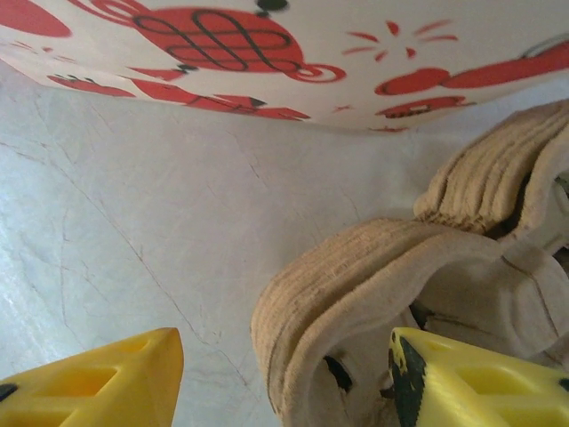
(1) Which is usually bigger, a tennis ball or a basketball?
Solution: A basketball
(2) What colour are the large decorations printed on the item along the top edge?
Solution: The large decorations are red.
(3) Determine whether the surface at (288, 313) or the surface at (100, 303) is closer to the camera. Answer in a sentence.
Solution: The surface at (288, 313) is closer.
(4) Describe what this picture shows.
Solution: A pale surface with thin crack-like lines is seen up close, with a white item printed with red decorations along the top. On the right is a beige object with curved, layered edges. Two worn yellow gripper fingers reach in from the bottom corners.
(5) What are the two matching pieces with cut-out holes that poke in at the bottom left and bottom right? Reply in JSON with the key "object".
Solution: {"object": "gripper fingers"}
